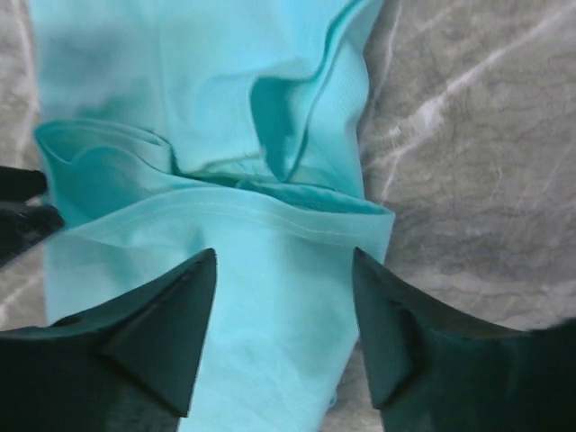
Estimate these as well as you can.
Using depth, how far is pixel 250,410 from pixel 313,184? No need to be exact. Approximately 13 centimeters.
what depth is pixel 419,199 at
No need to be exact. Roughly 18 centimeters from the viewpoint.
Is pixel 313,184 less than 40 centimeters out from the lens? Yes.
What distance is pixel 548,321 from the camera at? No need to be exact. Around 17 centimeters.
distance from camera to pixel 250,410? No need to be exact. Somewhere near 20 centimeters.
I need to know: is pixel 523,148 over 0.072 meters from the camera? Yes.
